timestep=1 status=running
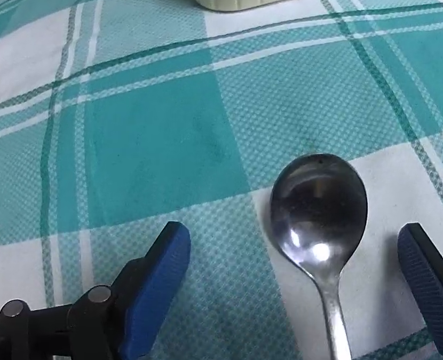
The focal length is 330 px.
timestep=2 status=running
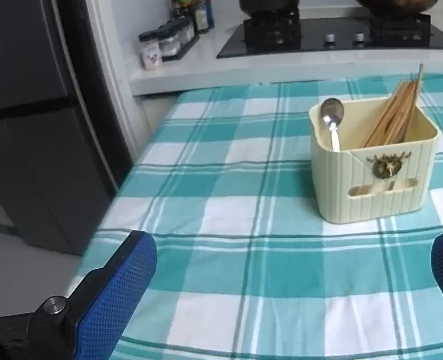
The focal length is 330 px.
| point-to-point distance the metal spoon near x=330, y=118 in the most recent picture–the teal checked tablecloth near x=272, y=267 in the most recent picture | 22.4 cm. |
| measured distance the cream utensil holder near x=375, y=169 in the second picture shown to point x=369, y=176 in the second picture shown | 1.2 cm. |
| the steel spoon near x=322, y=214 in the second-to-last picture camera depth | 11.3 cm. |
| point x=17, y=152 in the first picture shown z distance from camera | 15.7 cm. |
